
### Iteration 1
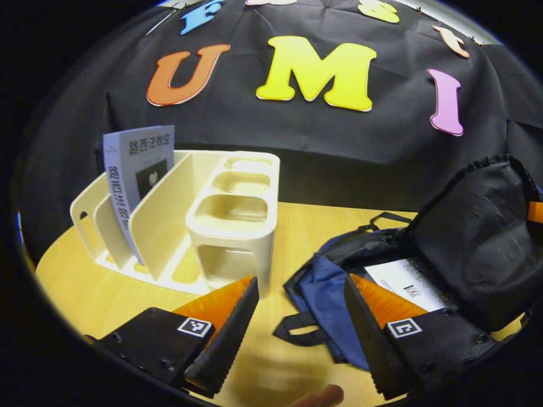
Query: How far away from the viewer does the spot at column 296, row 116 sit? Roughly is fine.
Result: around 480 millimetres
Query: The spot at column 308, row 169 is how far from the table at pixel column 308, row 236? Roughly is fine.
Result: around 223 millimetres

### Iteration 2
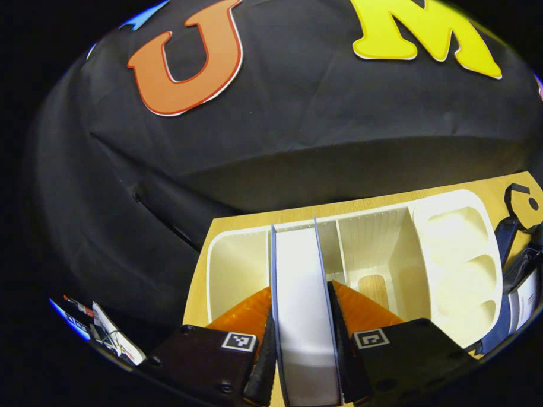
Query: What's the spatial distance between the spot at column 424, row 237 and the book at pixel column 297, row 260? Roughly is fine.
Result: around 138 millimetres
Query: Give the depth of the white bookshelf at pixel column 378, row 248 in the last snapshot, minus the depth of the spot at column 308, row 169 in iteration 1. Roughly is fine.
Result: -299 millimetres
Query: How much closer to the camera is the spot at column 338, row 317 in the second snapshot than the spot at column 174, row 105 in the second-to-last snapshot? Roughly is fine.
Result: 400 millimetres

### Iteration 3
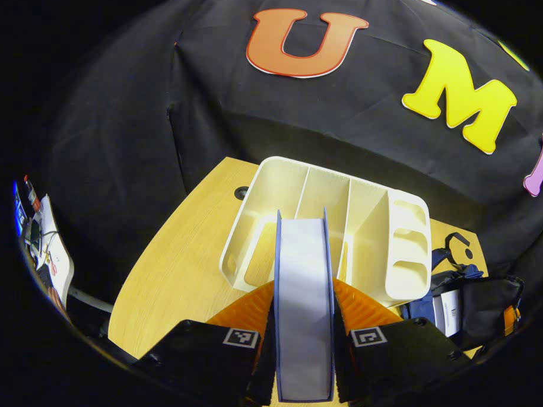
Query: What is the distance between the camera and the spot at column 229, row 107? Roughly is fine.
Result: around 480 millimetres
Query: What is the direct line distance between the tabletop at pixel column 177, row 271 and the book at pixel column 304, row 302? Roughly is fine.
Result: around 332 millimetres
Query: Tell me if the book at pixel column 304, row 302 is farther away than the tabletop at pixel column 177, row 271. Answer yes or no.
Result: no

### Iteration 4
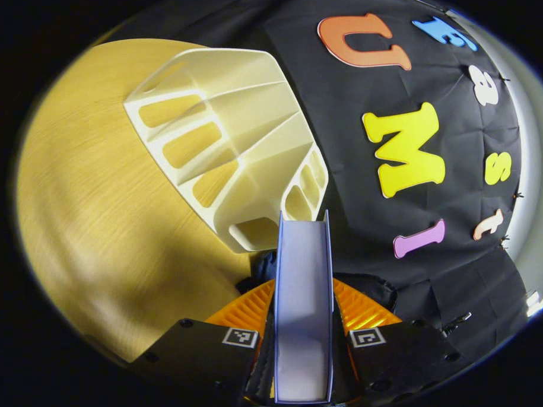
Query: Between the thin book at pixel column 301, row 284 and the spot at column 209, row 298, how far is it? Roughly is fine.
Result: around 213 millimetres

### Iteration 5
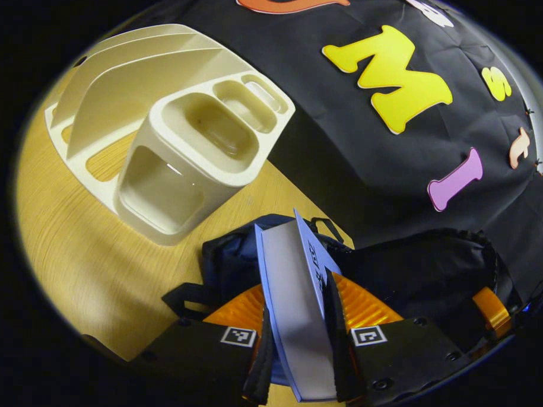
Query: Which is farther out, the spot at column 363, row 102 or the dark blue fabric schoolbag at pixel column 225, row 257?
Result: the spot at column 363, row 102
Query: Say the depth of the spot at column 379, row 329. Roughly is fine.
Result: around 55 millimetres
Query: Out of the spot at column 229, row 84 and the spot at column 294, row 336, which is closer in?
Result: the spot at column 294, row 336
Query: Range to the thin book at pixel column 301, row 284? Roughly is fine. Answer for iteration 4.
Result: around 108 millimetres

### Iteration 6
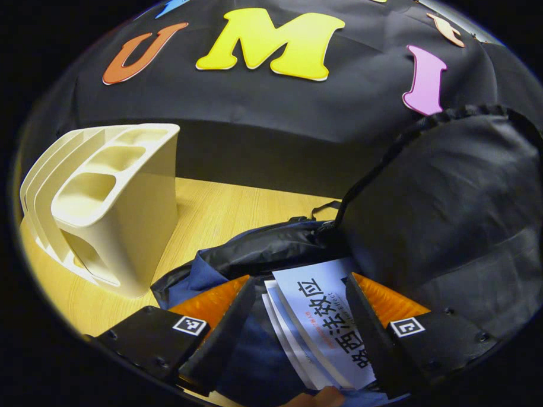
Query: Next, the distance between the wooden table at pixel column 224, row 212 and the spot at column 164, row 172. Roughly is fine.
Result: around 181 millimetres
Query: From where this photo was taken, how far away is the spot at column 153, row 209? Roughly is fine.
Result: around 227 millimetres
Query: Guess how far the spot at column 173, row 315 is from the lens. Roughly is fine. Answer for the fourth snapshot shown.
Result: around 178 millimetres
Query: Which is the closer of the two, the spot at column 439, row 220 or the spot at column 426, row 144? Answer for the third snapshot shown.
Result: the spot at column 426, row 144
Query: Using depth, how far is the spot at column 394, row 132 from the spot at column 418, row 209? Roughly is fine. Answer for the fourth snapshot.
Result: around 357 millimetres
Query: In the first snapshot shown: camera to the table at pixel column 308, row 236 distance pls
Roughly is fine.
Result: around 421 millimetres
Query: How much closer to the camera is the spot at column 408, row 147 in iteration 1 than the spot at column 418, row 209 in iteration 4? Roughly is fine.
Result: 152 millimetres
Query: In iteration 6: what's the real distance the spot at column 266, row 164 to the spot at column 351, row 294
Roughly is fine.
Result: around 402 millimetres
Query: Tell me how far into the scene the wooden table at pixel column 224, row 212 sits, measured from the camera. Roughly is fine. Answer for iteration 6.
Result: around 395 millimetres
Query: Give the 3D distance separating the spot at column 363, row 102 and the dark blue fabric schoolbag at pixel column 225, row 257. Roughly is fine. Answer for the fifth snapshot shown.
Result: around 502 millimetres
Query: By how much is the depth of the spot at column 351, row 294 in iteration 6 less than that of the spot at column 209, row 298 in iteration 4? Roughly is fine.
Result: 130 millimetres
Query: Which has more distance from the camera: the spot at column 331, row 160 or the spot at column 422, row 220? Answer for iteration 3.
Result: the spot at column 331, row 160
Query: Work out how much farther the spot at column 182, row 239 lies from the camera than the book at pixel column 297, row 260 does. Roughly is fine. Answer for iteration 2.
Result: around 538 millimetres
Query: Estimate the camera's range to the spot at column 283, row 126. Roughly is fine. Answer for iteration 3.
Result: around 477 millimetres
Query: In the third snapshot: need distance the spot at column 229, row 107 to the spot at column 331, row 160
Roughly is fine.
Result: around 354 millimetres
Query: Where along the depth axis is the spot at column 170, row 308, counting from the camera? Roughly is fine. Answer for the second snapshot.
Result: around 611 millimetres
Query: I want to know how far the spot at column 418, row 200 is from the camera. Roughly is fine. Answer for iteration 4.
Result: around 563 millimetres
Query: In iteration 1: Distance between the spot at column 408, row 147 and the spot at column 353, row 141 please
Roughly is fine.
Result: around 176 millimetres
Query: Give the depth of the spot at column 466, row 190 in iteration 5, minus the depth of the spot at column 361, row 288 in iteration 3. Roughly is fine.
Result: 85 millimetres
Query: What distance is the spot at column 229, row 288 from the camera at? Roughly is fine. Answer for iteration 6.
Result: around 125 millimetres
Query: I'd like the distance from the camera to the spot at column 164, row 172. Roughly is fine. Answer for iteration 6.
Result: around 238 millimetres
